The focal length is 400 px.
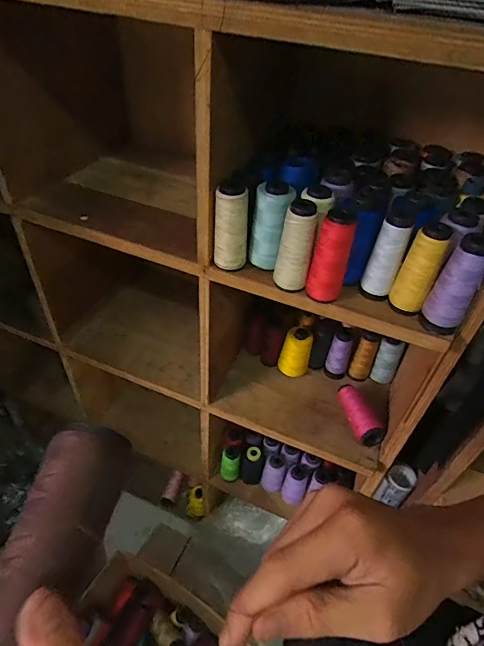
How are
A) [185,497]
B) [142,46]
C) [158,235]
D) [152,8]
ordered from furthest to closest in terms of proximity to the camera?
[185,497], [142,46], [158,235], [152,8]

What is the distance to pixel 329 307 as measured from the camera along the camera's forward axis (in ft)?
1.696

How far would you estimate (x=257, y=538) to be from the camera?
3.305 feet

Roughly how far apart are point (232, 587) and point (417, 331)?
102.6 centimetres

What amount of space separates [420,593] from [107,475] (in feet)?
0.560

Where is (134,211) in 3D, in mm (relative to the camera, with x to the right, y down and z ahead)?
(-170, -177, 640)

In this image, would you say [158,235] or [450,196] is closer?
[450,196]

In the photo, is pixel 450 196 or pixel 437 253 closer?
pixel 437 253

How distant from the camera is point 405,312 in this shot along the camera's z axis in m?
0.500

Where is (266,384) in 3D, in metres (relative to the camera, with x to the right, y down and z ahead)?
(0.049, 0.125, 0.818)

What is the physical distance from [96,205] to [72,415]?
2.271 feet

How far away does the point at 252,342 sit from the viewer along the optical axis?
827 mm

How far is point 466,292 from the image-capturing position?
43.7 centimetres

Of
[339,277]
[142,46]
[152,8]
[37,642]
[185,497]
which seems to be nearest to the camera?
[37,642]

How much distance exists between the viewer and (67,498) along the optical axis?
0.673 feet

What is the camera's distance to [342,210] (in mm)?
466

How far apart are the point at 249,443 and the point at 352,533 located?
774 millimetres

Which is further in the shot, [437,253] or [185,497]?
[185,497]

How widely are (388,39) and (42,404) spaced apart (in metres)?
1.139

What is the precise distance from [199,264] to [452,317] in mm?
320

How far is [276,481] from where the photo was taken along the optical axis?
3.019 ft

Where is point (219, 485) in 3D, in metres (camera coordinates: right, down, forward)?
(-0.056, 0.398, 0.991)

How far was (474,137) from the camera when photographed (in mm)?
572
